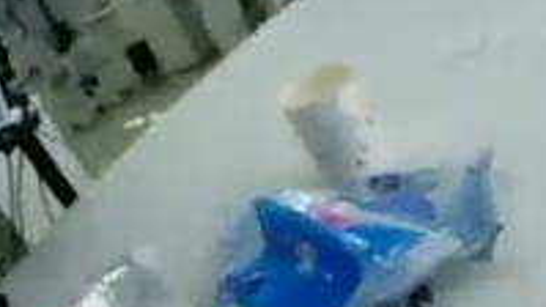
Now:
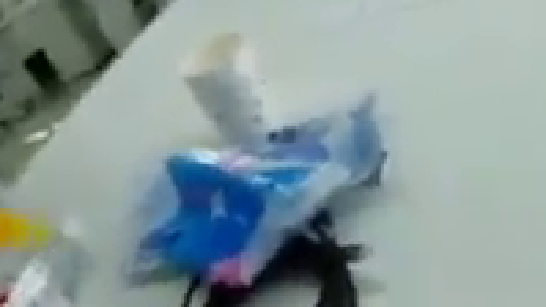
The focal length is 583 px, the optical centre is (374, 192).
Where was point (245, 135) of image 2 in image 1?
[345, 179]
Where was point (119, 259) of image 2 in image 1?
[193, 295]
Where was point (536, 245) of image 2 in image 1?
out of view
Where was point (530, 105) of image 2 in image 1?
out of view
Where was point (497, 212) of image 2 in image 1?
out of view
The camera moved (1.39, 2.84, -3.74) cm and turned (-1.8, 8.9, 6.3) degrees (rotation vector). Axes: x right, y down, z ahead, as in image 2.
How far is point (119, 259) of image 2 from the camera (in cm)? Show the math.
Same point in image 1: (193, 295)
Lens distortion: too large to triangulate
Estimated depth ≈ 43.6 cm
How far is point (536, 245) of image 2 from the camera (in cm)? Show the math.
Same point in image 1: out of view, so can't triangulate
Estimated depth ≈ 29.1 cm
